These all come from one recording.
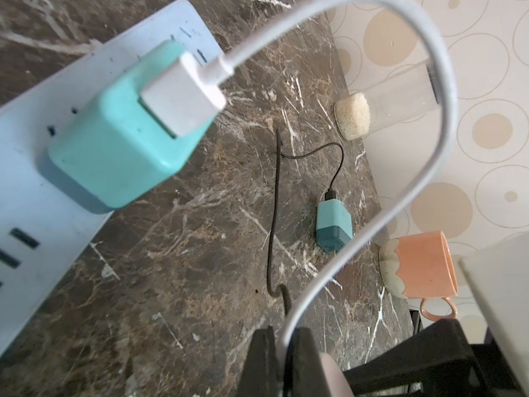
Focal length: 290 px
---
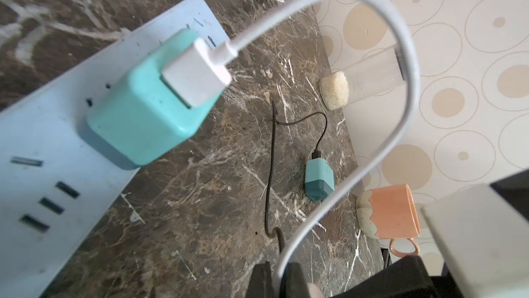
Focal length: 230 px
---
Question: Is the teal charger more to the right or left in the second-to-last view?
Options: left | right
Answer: left

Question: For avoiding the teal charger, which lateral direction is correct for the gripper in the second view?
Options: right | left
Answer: right

